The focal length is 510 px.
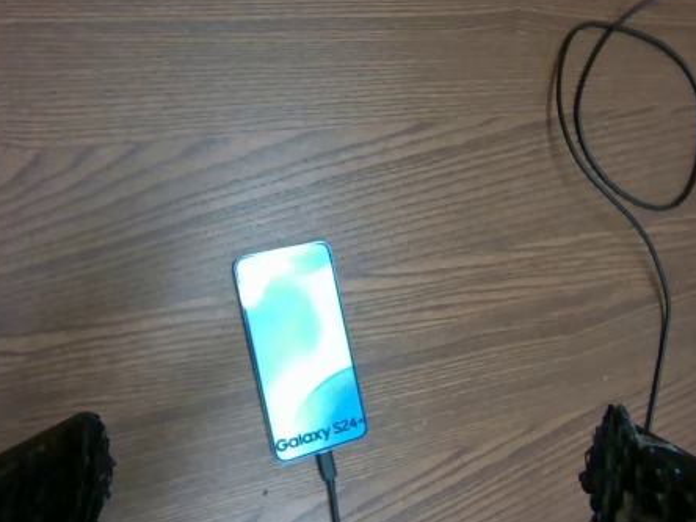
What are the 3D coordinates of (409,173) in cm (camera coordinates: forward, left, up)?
(43.7, -5.3, 7.5)

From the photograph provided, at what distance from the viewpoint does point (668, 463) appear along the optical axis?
0.076 m

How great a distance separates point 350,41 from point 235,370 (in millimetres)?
283

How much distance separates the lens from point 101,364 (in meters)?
0.355

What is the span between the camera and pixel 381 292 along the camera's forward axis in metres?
0.422

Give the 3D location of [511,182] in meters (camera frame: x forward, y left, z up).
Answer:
(0.468, -0.152, 0.072)

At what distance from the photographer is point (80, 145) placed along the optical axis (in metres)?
0.360

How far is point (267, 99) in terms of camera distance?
403 millimetres

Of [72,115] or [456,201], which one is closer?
[72,115]

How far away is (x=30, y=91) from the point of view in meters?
0.352

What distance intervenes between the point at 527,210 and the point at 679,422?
0.917 feet

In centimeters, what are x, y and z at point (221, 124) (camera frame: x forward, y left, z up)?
(39.1, 9.6, 10.4)

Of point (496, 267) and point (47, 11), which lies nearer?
point (47, 11)

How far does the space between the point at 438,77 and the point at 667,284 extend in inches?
12.40

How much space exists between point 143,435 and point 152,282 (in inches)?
4.23

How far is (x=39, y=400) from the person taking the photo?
0.343 m

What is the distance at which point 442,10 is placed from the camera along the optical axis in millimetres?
457

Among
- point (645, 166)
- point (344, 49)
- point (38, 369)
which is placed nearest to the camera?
point (38, 369)

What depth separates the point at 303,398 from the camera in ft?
1.276

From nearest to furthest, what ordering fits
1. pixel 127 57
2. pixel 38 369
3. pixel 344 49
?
pixel 38 369 → pixel 127 57 → pixel 344 49

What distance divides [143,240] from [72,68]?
0.428 feet

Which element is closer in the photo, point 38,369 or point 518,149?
point 38,369

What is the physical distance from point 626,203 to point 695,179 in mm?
100
